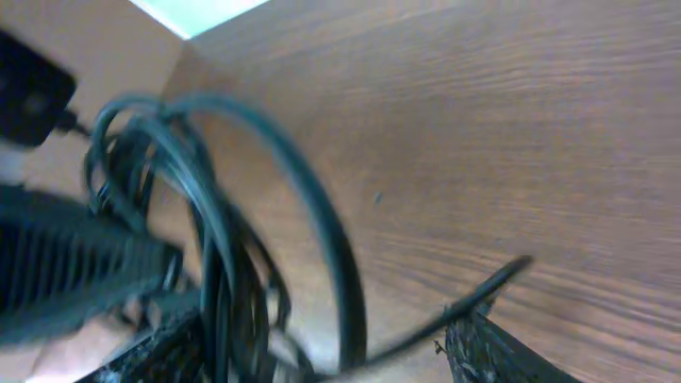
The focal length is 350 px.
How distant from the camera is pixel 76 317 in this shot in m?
0.121

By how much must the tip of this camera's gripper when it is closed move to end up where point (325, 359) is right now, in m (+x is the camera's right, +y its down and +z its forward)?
(-0.010, 0.102, 0.185)

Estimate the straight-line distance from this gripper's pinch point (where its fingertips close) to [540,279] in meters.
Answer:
0.168

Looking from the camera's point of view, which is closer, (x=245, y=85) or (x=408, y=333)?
(x=408, y=333)

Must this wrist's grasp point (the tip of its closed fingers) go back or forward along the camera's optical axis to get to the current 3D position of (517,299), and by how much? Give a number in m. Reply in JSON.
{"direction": "forward", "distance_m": 0.116}

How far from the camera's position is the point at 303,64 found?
0.475 meters

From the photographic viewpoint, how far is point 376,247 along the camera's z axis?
0.289 metres

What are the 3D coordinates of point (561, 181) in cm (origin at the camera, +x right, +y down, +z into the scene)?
(14.3, -0.6, 22.0)

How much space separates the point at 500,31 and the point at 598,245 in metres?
0.194

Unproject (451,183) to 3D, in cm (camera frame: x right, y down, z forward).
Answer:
(8.8, -0.6, 26.8)

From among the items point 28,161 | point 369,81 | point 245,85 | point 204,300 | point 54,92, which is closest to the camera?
point 204,300

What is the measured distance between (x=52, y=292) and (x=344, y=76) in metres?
0.351

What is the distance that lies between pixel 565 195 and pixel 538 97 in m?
0.079

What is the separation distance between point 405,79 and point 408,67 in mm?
14

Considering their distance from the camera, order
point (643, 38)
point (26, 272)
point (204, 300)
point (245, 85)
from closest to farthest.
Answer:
point (204, 300) < point (26, 272) < point (643, 38) < point (245, 85)

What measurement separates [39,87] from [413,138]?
25.3 cm

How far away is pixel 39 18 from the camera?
2.145ft

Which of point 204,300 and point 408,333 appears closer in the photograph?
point 204,300

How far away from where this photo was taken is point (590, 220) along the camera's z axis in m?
0.202

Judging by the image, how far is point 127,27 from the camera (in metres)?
0.756

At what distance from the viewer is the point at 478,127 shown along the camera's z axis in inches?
10.69

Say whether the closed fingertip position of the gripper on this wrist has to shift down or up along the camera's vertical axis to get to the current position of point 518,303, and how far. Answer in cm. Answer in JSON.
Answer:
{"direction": "down", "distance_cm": 3.4}

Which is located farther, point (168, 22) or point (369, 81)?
point (168, 22)

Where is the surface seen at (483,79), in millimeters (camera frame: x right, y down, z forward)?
(121, -93, 285)

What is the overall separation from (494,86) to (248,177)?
309 millimetres

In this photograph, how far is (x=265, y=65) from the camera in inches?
21.56

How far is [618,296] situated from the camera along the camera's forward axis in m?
0.182
